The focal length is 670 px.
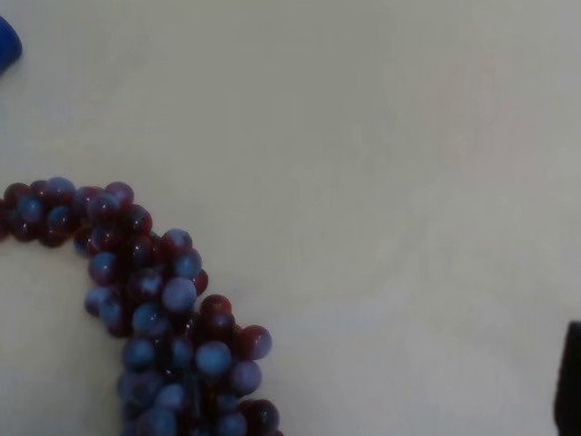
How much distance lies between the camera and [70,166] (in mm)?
487

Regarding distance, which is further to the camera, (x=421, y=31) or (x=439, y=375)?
(x=421, y=31)

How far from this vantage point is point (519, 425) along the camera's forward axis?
365 millimetres

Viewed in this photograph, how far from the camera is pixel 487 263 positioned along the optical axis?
425mm

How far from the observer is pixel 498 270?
1.384ft

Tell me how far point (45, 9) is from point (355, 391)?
16.67 inches

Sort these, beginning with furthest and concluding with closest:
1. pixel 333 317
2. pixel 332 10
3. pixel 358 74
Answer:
pixel 332 10
pixel 358 74
pixel 333 317

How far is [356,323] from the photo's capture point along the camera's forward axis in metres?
0.405

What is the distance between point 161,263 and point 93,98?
20.0 centimetres

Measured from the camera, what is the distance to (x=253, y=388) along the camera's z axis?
1.129 feet

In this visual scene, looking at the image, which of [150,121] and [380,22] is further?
[380,22]

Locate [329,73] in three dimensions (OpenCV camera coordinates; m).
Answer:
(0.030, -0.114, 0.532)

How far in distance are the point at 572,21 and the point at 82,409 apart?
0.472 meters

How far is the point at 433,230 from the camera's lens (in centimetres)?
44.1

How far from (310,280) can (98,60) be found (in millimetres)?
265

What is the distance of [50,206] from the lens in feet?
1.409

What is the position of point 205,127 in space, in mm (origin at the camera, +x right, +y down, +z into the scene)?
(-62, -67, 504)
